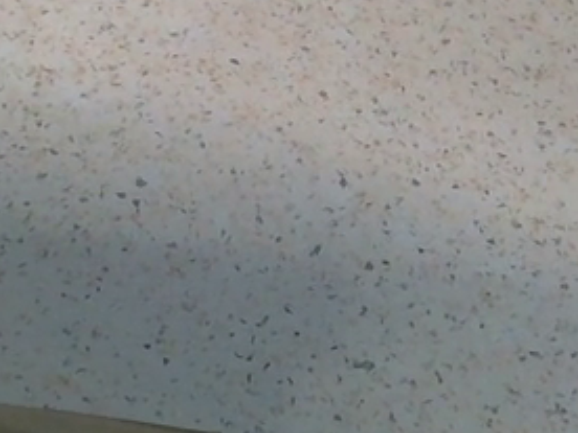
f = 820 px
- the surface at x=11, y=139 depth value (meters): 0.32
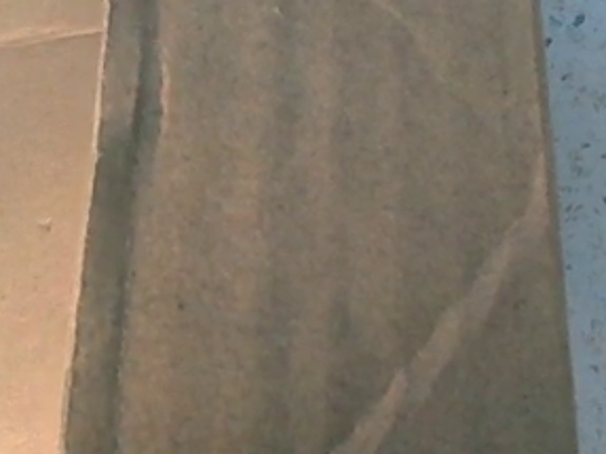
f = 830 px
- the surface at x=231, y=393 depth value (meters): 0.07
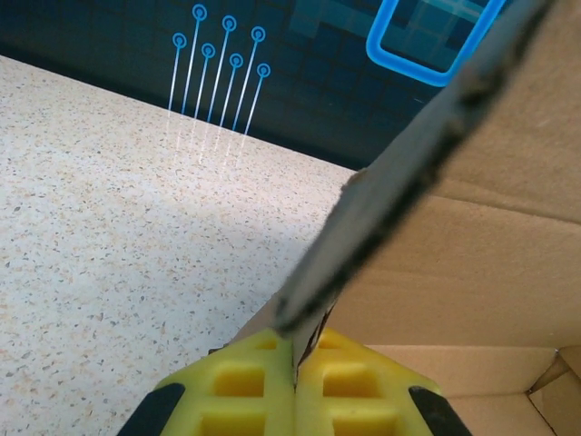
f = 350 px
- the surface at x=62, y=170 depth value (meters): 0.32
